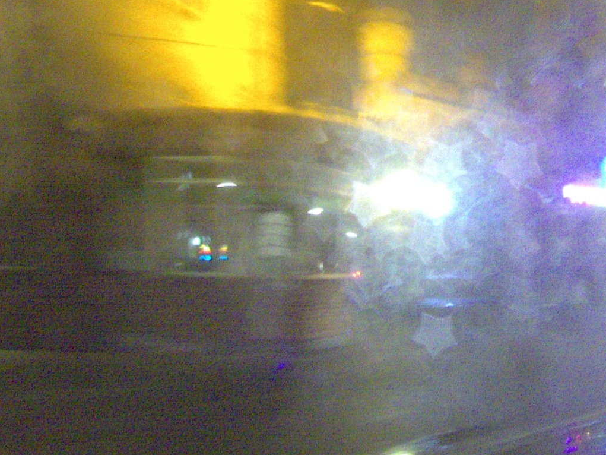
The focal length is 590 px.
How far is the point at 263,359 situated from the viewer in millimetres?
8374

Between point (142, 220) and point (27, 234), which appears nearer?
point (27, 234)

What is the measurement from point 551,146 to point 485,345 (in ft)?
34.2

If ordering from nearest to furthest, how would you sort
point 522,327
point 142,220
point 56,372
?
point 56,372 → point 142,220 → point 522,327

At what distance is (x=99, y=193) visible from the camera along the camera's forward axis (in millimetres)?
9621

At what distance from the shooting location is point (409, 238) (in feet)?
49.9

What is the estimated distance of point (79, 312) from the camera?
9103 mm

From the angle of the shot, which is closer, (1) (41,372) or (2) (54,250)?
(1) (41,372)

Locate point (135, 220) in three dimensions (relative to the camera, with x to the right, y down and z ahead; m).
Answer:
(-2.71, -0.10, 9.93)

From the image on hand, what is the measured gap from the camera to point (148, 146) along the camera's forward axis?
29.6 feet

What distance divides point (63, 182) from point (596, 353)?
30.0 feet

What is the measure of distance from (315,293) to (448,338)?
3.23 meters

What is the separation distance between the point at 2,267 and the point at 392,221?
29.9 feet

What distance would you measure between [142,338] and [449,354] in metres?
4.77

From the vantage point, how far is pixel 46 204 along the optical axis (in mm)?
8896

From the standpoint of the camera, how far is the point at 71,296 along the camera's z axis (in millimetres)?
8999

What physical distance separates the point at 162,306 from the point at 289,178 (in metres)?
2.62

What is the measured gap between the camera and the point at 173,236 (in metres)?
10.6

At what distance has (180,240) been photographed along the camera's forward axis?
10.8 m

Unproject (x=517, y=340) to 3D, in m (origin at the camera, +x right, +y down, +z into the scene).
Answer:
(4.01, 2.03, 10.58)

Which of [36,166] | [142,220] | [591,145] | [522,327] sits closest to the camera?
[36,166]

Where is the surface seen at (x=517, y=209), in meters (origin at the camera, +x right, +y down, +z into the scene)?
(6.77, -0.56, 18.13)
